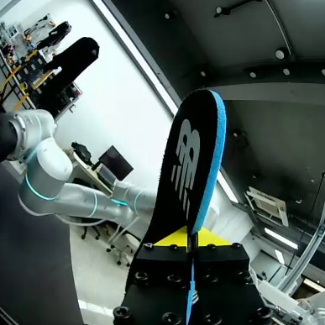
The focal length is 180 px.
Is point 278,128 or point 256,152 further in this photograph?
point 256,152

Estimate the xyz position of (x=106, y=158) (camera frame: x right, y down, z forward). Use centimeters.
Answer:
(-96.8, -6.8, 298.7)

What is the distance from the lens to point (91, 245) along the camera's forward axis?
2.235 metres

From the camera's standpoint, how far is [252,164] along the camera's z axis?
3.851 meters

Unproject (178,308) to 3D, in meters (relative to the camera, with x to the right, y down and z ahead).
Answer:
(0.003, 0.057, 0.052)

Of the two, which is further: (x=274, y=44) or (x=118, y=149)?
(x=118, y=149)

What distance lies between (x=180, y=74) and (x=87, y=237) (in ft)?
10.223

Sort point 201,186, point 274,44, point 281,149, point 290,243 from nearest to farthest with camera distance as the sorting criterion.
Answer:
1. point 201,186
2. point 274,44
3. point 281,149
4. point 290,243

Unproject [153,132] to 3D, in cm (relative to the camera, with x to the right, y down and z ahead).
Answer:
(-18.5, -57.7, 338.9)

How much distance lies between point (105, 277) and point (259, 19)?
3661 millimetres

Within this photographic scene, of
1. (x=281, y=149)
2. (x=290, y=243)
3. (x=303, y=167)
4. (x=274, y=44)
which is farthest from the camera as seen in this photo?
(x=290, y=243)

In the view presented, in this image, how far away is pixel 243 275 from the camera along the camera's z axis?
6.3cm

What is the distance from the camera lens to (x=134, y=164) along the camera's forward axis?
3369 millimetres

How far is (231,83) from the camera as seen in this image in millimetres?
2264

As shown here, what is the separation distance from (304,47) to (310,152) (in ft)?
5.464

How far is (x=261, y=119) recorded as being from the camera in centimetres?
267.6

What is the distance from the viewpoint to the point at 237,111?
10.117ft

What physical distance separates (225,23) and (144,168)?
288.1cm

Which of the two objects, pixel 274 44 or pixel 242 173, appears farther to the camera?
pixel 242 173

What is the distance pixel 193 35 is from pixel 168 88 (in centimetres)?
106.7

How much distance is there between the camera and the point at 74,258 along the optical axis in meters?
1.686

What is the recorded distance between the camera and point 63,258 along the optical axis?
1.890 ft

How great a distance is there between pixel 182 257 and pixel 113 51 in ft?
11.155
